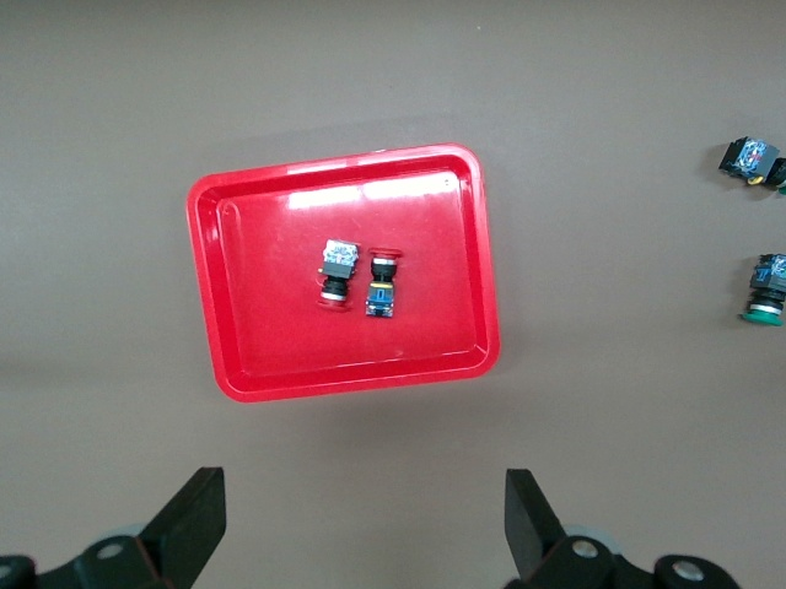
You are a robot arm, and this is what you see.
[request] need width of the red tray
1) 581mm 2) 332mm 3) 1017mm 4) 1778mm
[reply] 2
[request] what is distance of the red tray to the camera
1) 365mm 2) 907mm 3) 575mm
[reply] 3
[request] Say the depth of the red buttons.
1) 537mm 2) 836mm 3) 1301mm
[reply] 1
